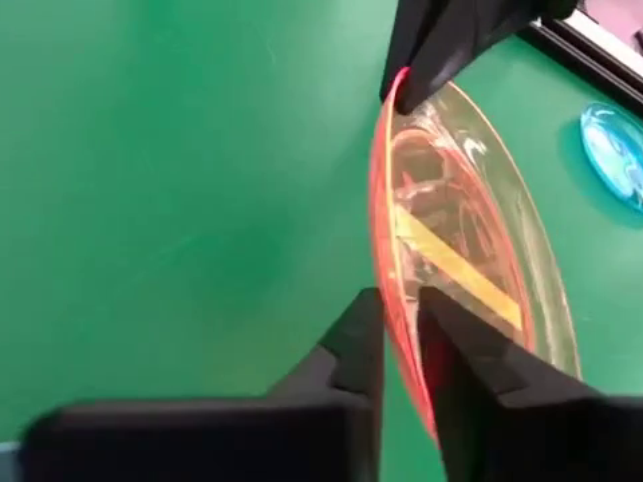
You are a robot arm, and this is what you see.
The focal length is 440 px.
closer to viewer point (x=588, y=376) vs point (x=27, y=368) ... Point (x=27, y=368)
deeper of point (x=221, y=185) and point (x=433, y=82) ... Point (x=221, y=185)
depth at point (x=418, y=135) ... 6 inches
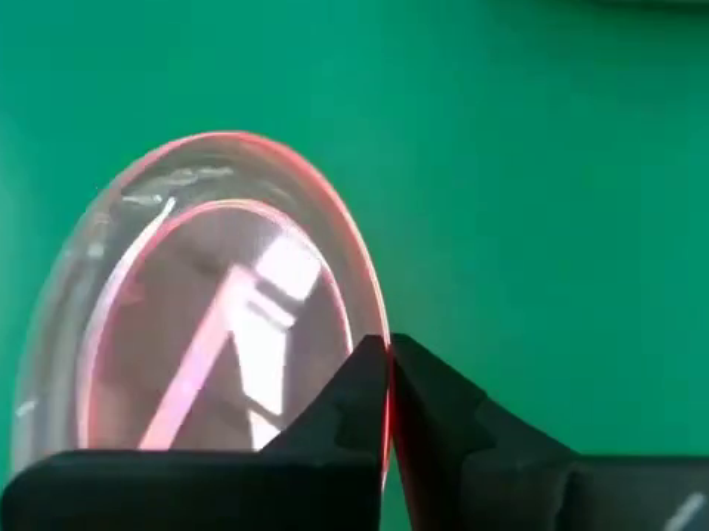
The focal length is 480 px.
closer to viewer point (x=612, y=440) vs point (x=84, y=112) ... Point (x=612, y=440)
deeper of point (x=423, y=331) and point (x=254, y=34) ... Point (x=254, y=34)
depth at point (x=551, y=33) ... 7 inches
